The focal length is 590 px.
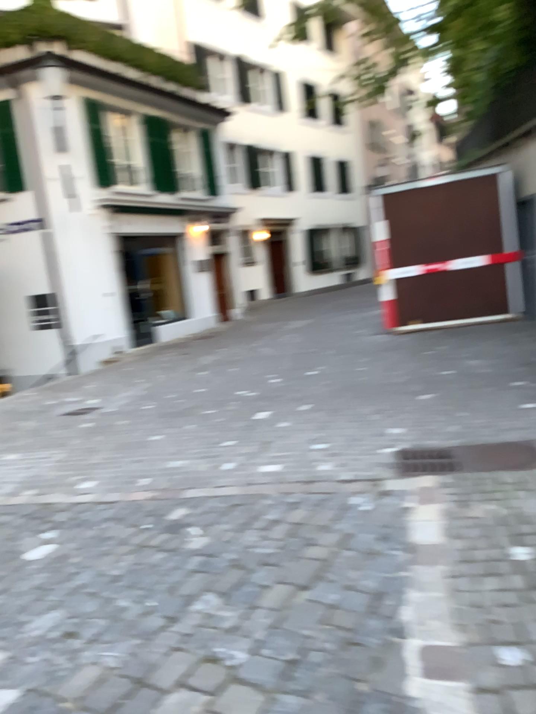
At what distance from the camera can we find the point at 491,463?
12.4ft

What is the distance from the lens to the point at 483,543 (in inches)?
109

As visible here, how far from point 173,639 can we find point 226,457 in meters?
2.27

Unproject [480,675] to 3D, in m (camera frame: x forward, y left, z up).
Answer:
(1.93, -0.70, -1.07)

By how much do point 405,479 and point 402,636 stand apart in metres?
1.57

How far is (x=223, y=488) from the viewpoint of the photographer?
3928mm

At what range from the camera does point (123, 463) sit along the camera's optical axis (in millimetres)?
4699

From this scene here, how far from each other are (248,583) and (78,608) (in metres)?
0.76

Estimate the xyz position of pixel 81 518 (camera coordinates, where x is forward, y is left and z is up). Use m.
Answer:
(3.69, 1.16, -1.06)

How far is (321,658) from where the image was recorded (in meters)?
2.10

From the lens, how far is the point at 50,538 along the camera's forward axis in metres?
3.45

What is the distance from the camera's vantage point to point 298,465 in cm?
417

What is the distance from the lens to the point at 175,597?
2609 millimetres

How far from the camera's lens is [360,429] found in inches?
188

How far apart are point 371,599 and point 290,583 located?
38cm

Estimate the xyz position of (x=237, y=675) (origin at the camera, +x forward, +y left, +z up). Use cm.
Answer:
(206, 10, -114)
